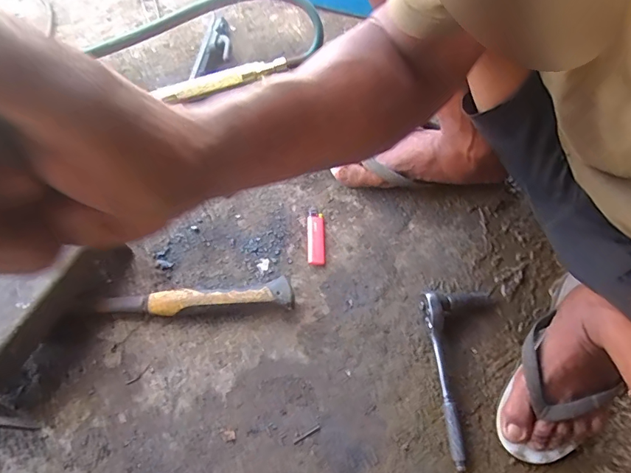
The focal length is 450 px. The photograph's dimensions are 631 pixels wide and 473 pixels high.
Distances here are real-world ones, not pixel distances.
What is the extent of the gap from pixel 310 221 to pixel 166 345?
239 millimetres

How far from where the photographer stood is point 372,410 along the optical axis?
519 mm

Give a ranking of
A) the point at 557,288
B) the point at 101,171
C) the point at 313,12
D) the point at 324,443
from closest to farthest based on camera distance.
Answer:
the point at 101,171 → the point at 324,443 → the point at 557,288 → the point at 313,12

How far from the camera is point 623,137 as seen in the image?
27.0 centimetres

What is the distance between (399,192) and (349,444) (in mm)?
325

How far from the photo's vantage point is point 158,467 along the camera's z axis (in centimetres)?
49.9

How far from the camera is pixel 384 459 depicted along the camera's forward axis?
19.51 inches

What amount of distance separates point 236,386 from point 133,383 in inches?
4.84

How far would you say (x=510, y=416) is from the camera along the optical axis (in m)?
0.481

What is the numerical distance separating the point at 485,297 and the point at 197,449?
385mm

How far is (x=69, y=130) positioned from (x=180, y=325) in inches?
18.28

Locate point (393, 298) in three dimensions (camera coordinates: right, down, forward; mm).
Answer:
(98, 78, 566)

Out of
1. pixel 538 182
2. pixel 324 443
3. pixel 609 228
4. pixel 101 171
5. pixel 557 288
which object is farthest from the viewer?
pixel 557 288

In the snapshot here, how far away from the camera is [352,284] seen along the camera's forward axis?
1.889 ft

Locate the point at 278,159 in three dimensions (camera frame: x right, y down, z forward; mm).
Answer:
(-21, -44, 255)

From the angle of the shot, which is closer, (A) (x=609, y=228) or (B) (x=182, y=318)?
(A) (x=609, y=228)

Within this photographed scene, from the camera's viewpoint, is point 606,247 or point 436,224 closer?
point 606,247

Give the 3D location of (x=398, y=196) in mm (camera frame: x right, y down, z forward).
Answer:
(114, -55, 620)

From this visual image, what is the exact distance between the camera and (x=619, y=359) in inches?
16.15

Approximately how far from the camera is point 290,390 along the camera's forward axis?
0.529 meters

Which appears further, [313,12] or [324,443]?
[313,12]

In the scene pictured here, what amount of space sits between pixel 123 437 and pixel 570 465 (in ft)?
1.617

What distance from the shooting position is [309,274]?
23.10 inches
